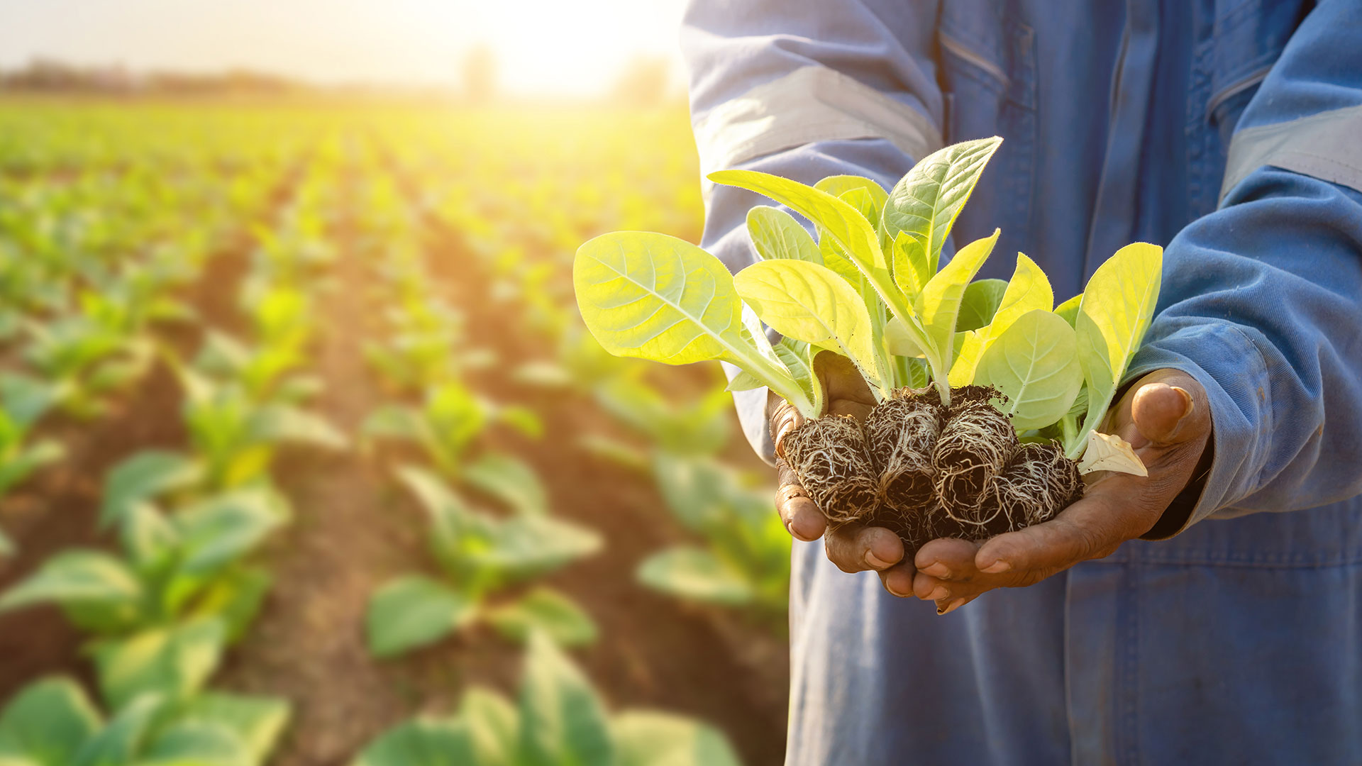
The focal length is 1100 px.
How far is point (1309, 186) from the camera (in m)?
0.623
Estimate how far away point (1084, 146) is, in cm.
77.7
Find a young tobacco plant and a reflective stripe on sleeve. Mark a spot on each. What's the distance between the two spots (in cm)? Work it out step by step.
Young tobacco plant: pixel (479, 575), depth ≈ 154.5 cm
Reflective stripe on sleeve: pixel (806, 120), depth ≈ 71.8 cm
Gap across the image ≈ 57.2 cm
Depth gap = 154.5 − 71.8 = 82.7 cm
Total distance = √(gap across the image² + depth gap²) = √(57.2² + 82.7²) = 100.6 cm
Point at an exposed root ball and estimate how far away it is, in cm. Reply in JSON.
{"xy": [971, 458], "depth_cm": 53.5}
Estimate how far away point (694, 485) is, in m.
1.659
